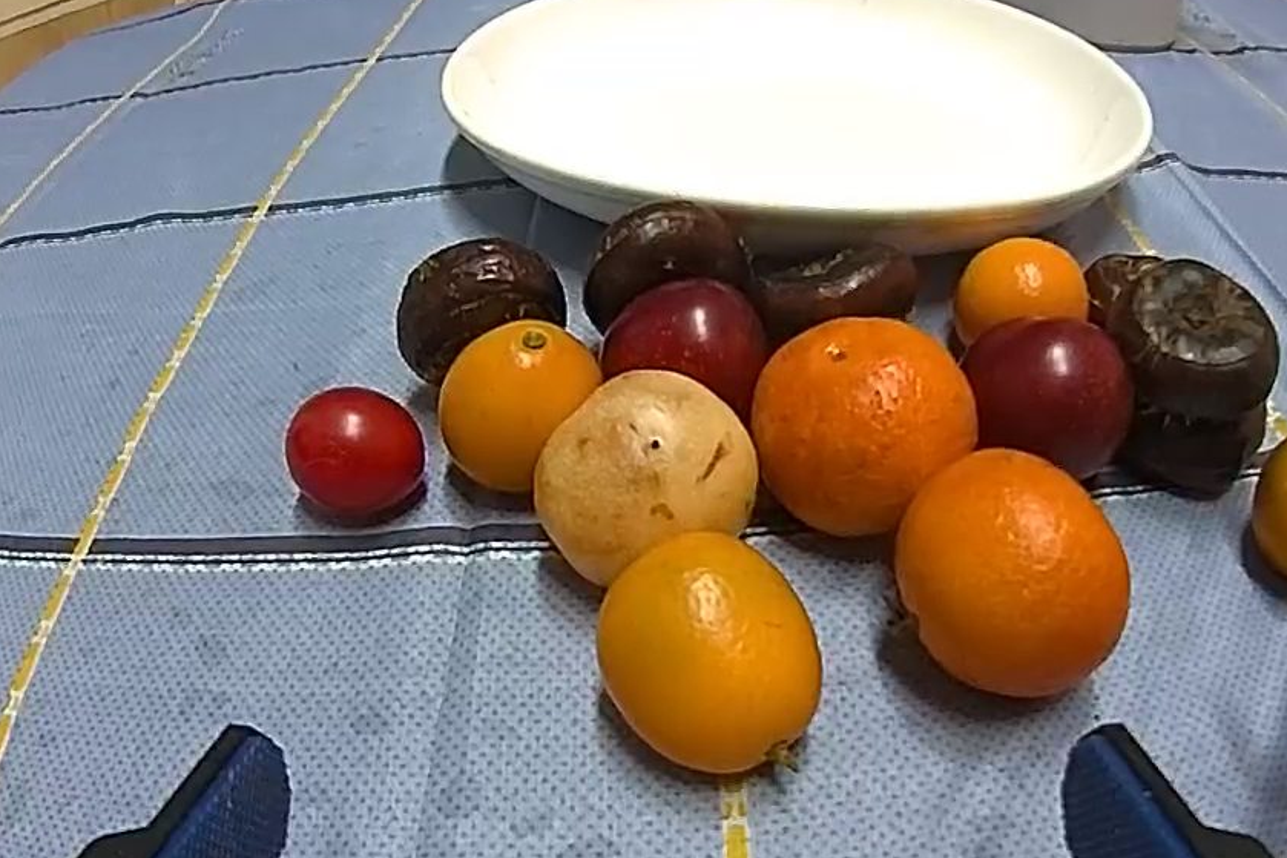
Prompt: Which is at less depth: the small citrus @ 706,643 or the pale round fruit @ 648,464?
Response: Of the small citrus @ 706,643 and the pale round fruit @ 648,464, nearest the camera position is the small citrus.

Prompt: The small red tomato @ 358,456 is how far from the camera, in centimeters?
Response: The camera is separated from the small red tomato @ 358,456 by 19.4 centimeters.

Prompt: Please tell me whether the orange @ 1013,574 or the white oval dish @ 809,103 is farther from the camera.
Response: In terms of distance to the camera, between the orange @ 1013,574 and the white oval dish @ 809,103 the larger belongs to the white oval dish.

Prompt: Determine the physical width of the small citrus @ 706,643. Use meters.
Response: A gripper closing on the small citrus @ 706,643 needs an opening of about 0.040 meters.

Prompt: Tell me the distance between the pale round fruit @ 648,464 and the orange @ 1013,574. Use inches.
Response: In the real scene, the pale round fruit @ 648,464 and the orange @ 1013,574 are separated by 2.6 inches, point to point.

